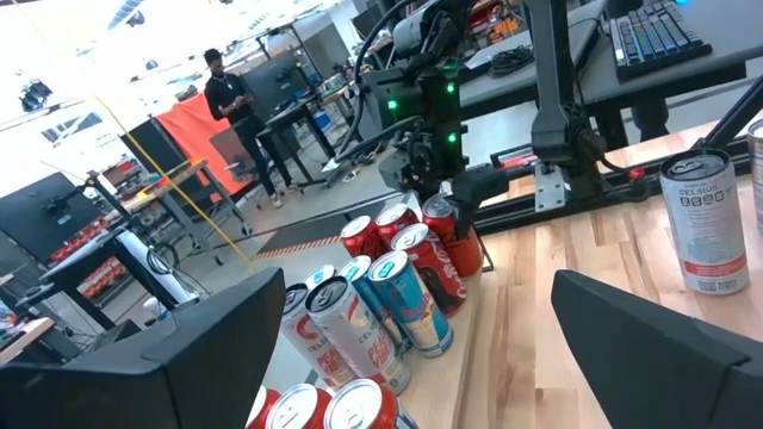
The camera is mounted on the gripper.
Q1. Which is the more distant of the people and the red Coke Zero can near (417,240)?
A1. The people is further.

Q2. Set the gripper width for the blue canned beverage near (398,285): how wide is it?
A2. I'd estimate 2.0 in.

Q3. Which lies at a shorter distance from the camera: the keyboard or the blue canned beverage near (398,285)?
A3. The blue canned beverage, I think.

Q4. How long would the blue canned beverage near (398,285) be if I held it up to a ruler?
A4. Approximately 5.6 in.

